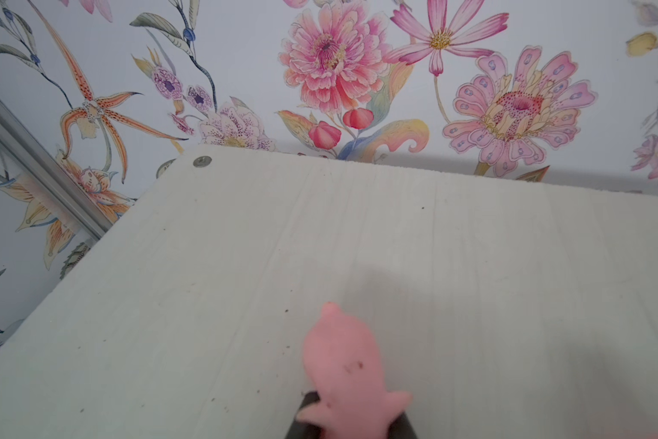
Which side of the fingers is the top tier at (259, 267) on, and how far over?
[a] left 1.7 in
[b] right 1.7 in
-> a
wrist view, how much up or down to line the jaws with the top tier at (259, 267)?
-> up 0.5 in
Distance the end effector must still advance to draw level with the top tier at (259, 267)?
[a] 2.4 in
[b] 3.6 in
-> a
